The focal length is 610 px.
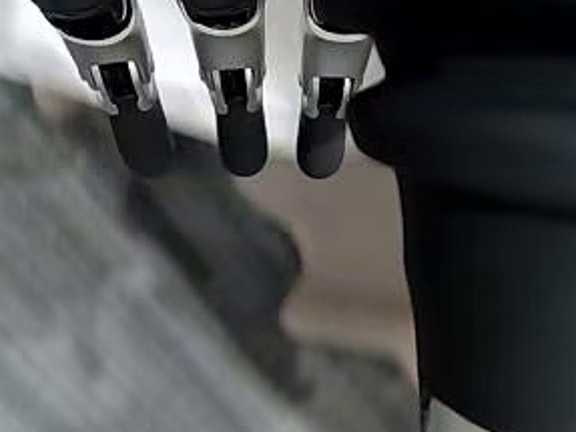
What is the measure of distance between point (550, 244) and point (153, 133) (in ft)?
0.410

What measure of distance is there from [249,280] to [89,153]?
193 mm

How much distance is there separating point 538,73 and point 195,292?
1.855ft

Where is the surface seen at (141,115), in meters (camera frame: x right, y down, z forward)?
(-0.037, -0.025, 0.158)

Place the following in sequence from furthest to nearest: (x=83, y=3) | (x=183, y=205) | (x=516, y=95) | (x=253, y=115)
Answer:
(x=183, y=205)
(x=253, y=115)
(x=83, y=3)
(x=516, y=95)

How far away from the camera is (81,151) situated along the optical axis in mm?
569

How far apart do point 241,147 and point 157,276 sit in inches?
17.35

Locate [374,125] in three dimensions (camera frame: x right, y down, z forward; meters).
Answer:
(0.009, -0.010, 0.067)

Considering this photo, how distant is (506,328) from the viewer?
64mm

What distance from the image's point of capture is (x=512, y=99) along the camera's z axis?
0.056m

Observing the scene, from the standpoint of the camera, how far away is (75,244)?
0.574 metres

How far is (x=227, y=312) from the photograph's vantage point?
0.610 m

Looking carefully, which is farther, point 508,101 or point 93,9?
point 93,9

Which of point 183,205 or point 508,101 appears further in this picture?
point 183,205

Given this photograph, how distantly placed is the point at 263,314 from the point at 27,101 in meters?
0.294

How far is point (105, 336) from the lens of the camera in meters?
0.586

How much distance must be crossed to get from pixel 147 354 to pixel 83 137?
216 mm

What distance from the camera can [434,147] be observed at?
0.201 ft

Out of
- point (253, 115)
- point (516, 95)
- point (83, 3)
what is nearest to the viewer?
point (516, 95)

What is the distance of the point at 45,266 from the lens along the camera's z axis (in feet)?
1.867

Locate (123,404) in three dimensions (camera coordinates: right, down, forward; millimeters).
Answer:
(-166, 190, 595)

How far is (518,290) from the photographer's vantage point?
0.062 meters
